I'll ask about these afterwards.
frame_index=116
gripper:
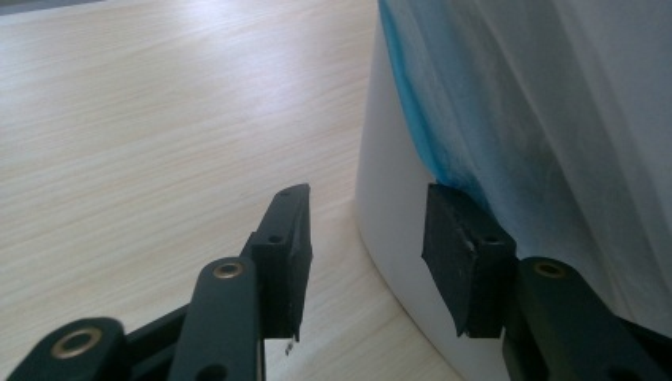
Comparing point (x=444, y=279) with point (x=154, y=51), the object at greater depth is point (x=154, y=51).
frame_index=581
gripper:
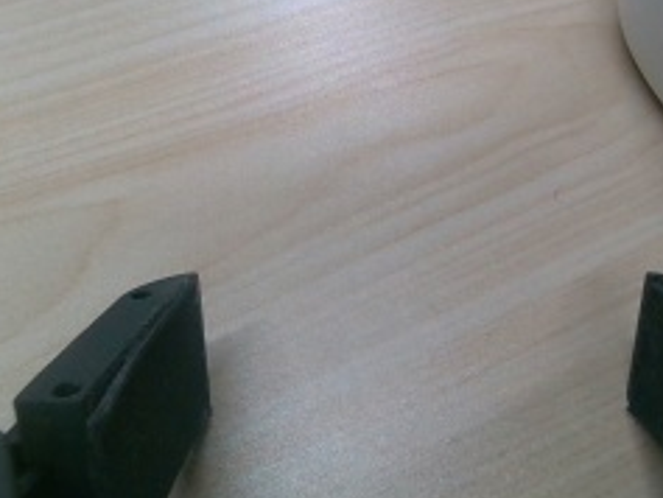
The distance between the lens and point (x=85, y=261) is 5.7 inches.
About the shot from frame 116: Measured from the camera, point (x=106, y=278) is 7.6 inches away.
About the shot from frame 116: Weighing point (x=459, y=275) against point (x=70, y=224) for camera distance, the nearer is point (x=459, y=275).
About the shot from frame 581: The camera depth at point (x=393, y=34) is 7.2 inches.
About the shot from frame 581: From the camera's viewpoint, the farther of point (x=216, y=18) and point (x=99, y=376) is point (x=216, y=18).
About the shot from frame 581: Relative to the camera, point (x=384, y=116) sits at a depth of 6.5 inches.
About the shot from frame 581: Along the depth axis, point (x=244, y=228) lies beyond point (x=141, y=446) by 2.8 inches.
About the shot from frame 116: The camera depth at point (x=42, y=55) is 11.4 inches.
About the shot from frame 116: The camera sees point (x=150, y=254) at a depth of 7.9 inches.
